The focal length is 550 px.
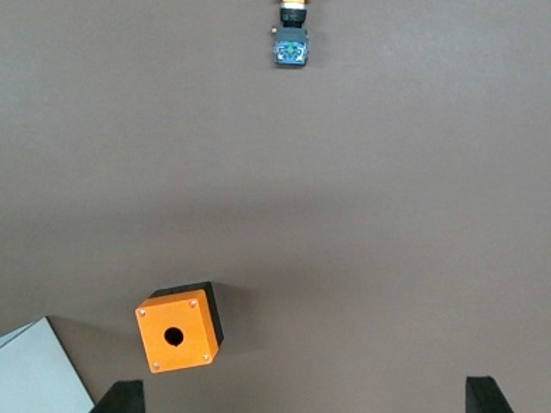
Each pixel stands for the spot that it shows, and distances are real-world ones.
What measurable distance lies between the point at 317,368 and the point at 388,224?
20.1 centimetres

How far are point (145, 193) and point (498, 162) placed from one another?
41.5 centimetres

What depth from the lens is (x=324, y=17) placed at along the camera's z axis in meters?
0.602

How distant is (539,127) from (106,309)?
561 mm

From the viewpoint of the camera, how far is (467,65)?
0.590 meters

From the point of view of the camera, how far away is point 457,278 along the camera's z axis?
635 mm

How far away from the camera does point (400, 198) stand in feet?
2.057

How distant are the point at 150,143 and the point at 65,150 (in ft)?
0.333

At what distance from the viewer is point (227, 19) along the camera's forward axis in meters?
0.618

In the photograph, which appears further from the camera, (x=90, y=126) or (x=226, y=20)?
(x=90, y=126)

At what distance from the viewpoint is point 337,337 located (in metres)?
0.669

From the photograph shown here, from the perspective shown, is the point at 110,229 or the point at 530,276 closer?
the point at 530,276

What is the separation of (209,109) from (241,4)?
12.3cm

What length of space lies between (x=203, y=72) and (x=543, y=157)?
0.403m

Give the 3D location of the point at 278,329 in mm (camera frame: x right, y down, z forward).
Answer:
(5, 150, 677)

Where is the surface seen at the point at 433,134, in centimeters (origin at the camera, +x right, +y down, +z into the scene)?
(18.1, -8.3, 60.9)

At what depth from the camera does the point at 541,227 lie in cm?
61.0

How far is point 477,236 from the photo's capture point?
0.623 metres

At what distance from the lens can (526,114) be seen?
590mm

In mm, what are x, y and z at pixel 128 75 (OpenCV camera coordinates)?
(-167, -151, 645)

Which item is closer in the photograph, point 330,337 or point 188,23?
point 188,23
